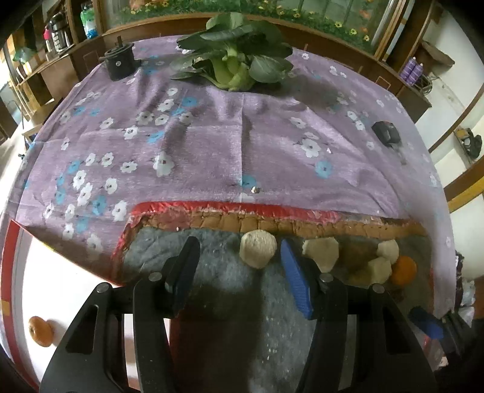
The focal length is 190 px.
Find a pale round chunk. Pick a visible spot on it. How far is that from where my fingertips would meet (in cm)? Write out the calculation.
Where the fingertips would meet: pixel (239, 246), depth ≈ 13.1 cm
Pale round chunk: pixel (258, 248), depth ≈ 13.6 cm
Ahead = object depth − fingertip depth = 13.6 − 13.1 = 0.5 cm
Right of the fingertips ≈ 1.4 cm
Down from the fingertips ≈ 0.4 cm
Distance = √(ahead² + right² + down²) = √(0.5² + 1.4² + 0.4²) = 1.5 cm
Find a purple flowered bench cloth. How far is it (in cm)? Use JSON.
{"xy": [212, 145], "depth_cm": 19.2}
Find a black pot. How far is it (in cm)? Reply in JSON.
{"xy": [119, 62], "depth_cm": 21.8}
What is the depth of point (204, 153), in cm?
18.8
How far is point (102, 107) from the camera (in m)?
0.21
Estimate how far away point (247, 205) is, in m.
0.16
